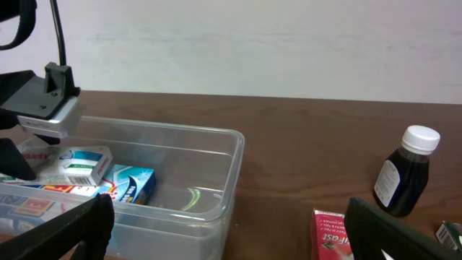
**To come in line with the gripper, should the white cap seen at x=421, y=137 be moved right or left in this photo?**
left

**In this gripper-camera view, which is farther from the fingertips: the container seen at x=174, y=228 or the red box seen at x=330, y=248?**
red box

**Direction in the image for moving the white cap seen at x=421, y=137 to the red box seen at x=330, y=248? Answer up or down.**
down

